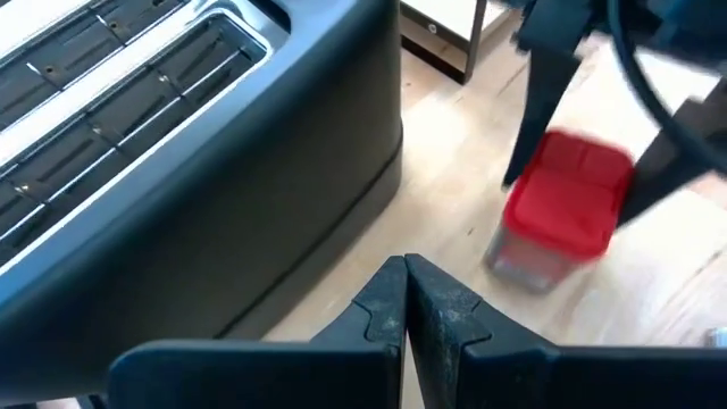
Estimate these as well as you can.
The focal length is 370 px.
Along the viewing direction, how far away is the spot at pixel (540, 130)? 17 cm
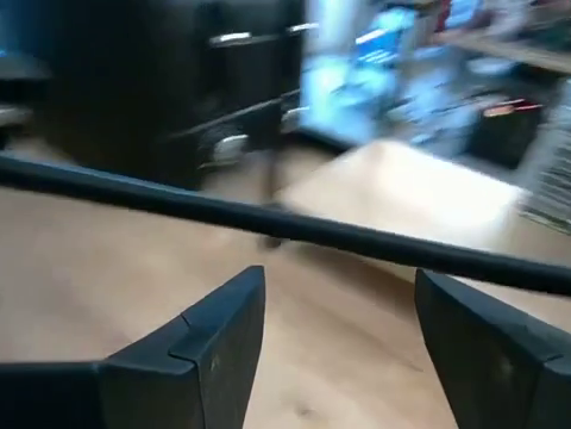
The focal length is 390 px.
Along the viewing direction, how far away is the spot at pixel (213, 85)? 32 cm
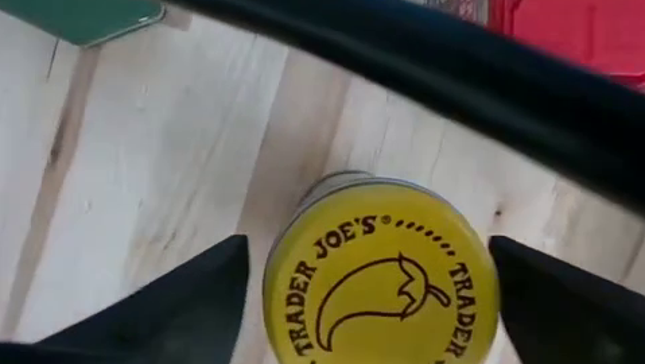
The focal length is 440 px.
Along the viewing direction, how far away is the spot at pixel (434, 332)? 8 cm
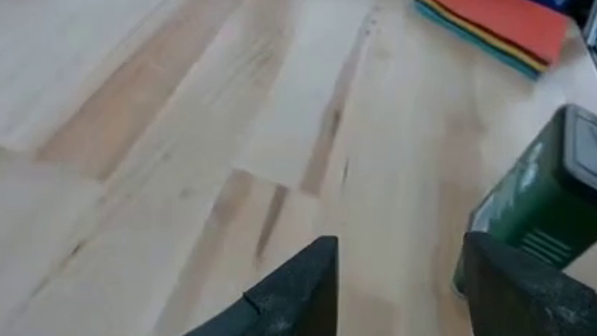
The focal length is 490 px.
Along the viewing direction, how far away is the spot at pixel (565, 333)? 6 cm
